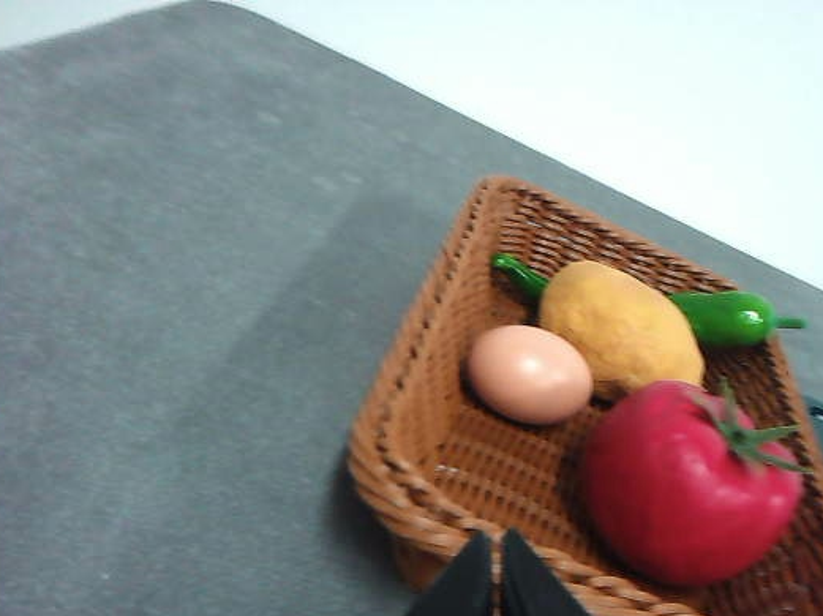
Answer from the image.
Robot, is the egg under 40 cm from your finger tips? Yes
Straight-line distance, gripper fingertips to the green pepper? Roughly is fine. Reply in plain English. Measured from the fingertips, the green pepper is 31 cm away.
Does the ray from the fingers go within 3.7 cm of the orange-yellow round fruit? No
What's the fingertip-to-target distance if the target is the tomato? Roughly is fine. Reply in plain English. Distance from the fingertips to the tomato: 15 cm.
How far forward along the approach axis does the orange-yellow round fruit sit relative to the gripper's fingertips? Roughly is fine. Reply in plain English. For the fingertips to be even with the orange-yellow round fruit, the arm must advance 23 cm.
